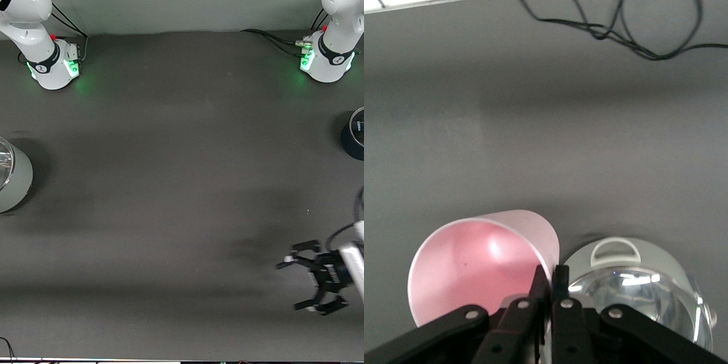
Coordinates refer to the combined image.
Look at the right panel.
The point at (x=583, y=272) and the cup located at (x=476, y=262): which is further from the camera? point at (x=583, y=272)
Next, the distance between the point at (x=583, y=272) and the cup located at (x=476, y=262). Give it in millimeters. 249
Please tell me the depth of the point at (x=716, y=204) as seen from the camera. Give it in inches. 19.3
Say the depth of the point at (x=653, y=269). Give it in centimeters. 39.8
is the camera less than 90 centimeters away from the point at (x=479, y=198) yes
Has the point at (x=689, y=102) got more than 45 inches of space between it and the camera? no
